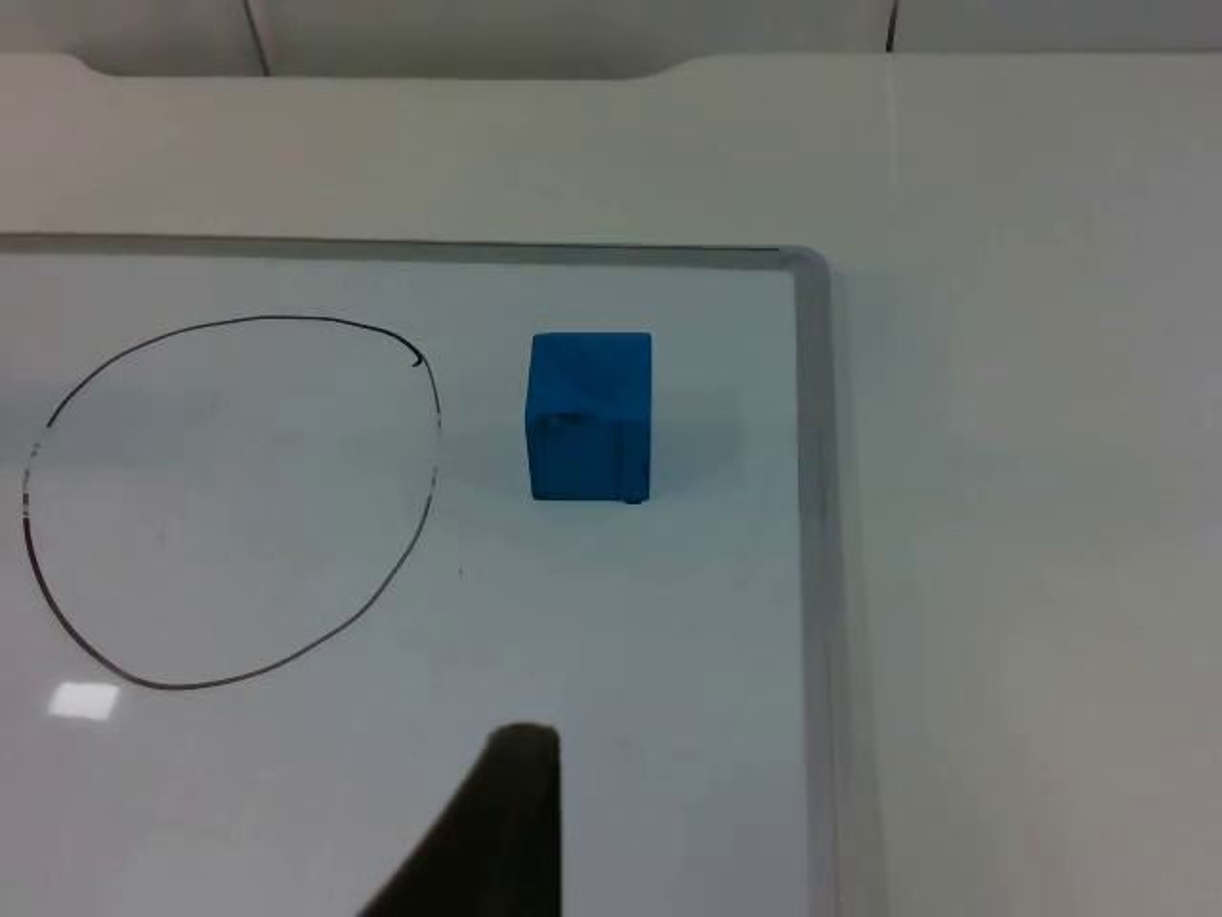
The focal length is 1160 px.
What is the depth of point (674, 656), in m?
0.434
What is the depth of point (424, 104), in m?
0.697
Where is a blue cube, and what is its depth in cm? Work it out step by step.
Position in the image: (589, 419)
Endpoints: (589, 333), (589, 501)
Span in the image = 501 - 333 = 168 px
Physical span ≈ 6.9 cm
Depth = focal length × physical span / span in the image = 1160 × 6.9 / 168 = 47.6 cm
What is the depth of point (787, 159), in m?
0.646
